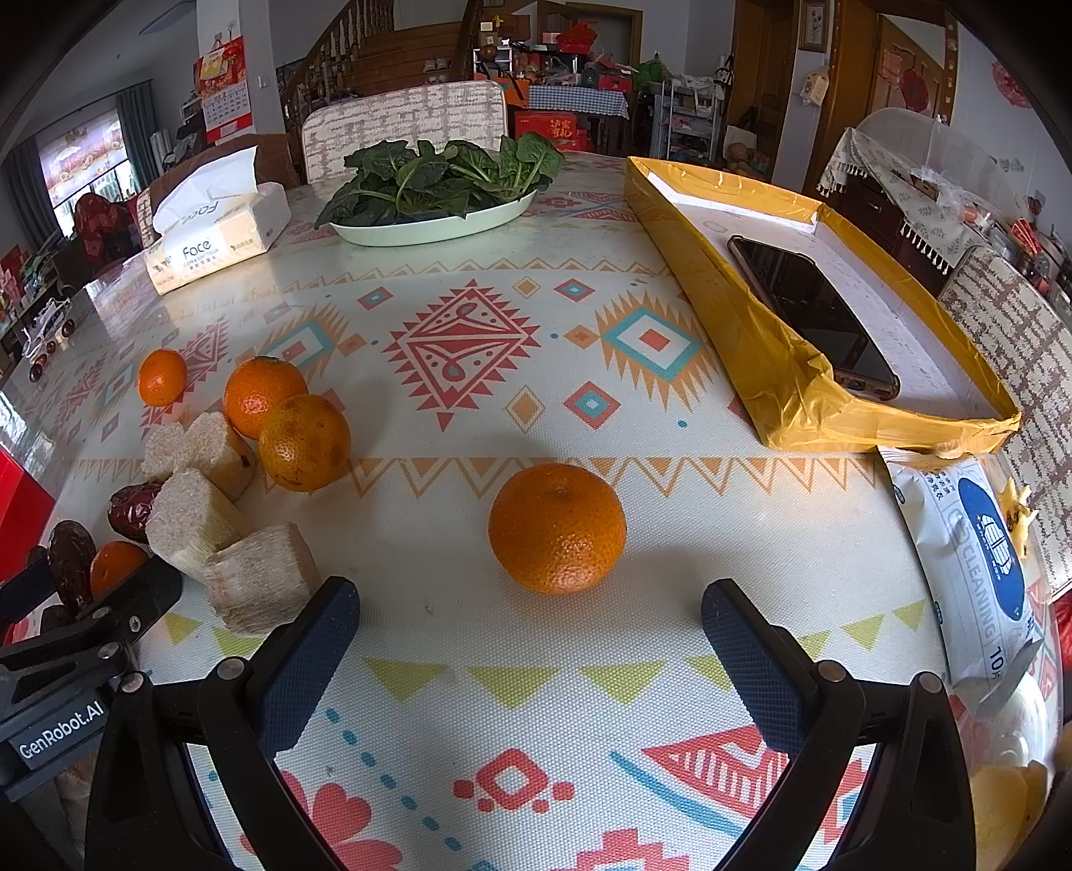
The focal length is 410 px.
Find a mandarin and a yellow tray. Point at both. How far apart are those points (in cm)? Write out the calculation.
Mandarin: pixel (557, 526), depth ≈ 9.6 cm
Yellow tray: pixel (778, 362), depth ≈ 12.9 cm
Difference in the image plane ≈ 10.0 cm
Depth difference = 12.9 - 9.6 = 3.3 cm
Total distance = √(difference in the image plane² + depth difference²) = √(10.0² + 3.3²) = 10.5 cm
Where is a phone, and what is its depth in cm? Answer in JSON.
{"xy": [811, 315], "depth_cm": 18.8}
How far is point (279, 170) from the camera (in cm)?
56.5
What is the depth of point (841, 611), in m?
0.105
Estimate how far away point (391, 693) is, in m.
0.097
